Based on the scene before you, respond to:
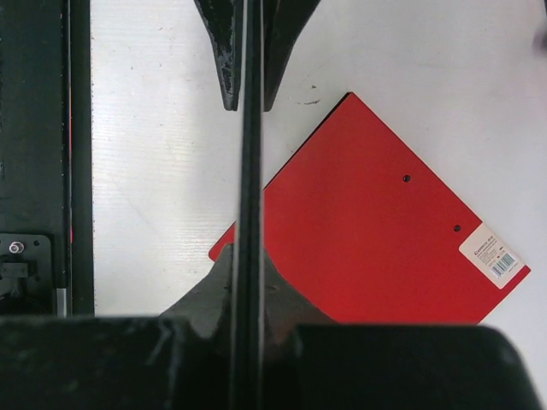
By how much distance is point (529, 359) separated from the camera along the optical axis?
0.500 meters

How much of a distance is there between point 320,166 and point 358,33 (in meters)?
0.147

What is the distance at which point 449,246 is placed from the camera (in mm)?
440

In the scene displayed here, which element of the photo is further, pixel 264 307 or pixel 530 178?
pixel 530 178

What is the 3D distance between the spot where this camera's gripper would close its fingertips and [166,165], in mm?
271

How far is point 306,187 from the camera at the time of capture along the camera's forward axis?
40.0cm

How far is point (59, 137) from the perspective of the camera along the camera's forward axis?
1.216 ft

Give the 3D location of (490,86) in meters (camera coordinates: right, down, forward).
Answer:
(0.244, -0.134, 0.433)

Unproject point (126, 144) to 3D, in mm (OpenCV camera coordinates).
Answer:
(-156, -64, 381)

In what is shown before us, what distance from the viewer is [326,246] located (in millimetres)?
417

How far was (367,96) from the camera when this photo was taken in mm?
413

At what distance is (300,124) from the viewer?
406mm

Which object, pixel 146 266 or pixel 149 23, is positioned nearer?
pixel 149 23

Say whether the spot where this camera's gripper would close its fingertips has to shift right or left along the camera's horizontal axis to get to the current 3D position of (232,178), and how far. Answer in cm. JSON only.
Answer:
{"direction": "left", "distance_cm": 3.4}

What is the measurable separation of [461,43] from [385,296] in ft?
0.975

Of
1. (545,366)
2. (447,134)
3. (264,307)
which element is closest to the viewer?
(264,307)

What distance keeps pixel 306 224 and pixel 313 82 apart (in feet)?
0.503

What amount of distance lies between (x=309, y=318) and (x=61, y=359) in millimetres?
55

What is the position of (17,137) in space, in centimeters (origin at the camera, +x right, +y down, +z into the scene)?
(-26.6, -7.1, 36.3)

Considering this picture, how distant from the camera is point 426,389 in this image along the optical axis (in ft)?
0.100

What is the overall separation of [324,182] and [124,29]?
0.851ft

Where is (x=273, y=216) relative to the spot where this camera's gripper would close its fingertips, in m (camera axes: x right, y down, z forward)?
(0.010, -0.007, 0.252)

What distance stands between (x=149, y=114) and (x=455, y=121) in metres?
0.342

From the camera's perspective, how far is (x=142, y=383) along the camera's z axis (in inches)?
1.16

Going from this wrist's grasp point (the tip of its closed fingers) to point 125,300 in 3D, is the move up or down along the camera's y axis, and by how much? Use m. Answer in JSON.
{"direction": "down", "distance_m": 0.089}

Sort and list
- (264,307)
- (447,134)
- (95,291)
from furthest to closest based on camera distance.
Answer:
(447,134)
(95,291)
(264,307)

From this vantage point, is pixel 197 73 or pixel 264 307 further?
pixel 197 73
